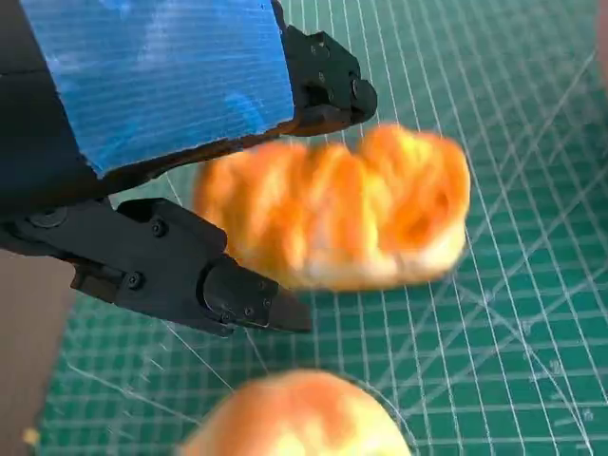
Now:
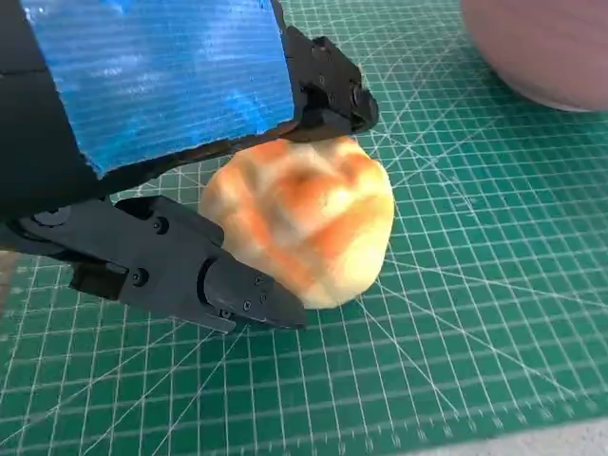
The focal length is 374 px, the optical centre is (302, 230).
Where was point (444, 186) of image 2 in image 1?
[529, 388]
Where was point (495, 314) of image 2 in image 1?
out of view
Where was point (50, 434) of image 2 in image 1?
out of view
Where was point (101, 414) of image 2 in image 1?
out of view
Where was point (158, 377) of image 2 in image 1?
out of view
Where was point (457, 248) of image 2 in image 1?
out of view
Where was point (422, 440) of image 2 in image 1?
out of view
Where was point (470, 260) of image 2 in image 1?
out of view
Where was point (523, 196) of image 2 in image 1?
out of view
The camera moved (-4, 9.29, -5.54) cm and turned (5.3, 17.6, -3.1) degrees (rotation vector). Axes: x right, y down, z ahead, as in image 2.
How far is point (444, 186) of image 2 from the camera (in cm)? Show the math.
Match in image 1: (529, 388)
Lens distortion: small
With the camera's turn undone = (529, 388) rotated by (-5.3, -17.6, 3.1) degrees = (390, 417)
Parallax in y = 417 - 186 = 231 px
Pixels from centre = 417 - 230 = 187 px
Depth = (focal length * move down - pixels from centre * move ahead) / parallax = (374 * 9.29 - 187 * (-5.54)) / 231 = (3474.46 - (-1035.98)) / 231 = 4510.44 / 231 = 19.5 cm
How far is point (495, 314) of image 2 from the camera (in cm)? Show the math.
Match in image 1: out of view, so can't triangulate
Depth by eye: about 15.6 cm
